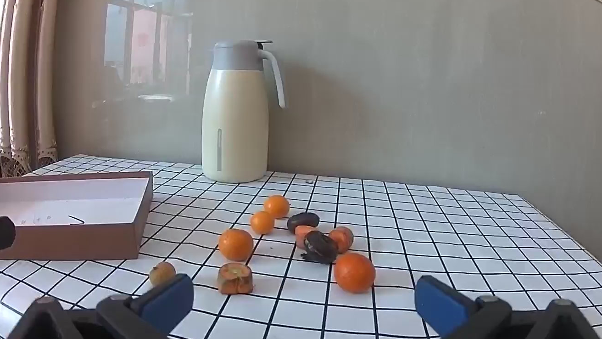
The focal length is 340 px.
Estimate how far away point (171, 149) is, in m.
0.79
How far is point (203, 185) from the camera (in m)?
0.64
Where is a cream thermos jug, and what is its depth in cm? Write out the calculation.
Position in the image: (236, 99)
Opposite edges: (241, 182), (245, 40)
Size in pixels = √((245 − 241)² + (182 − 40)²) = 142 px
Actual size ≈ 27.2 cm
Distance = focal length × actual size / size in pixels = 340 × 27.2 / 142 = 65.1 cm
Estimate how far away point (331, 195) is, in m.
0.63
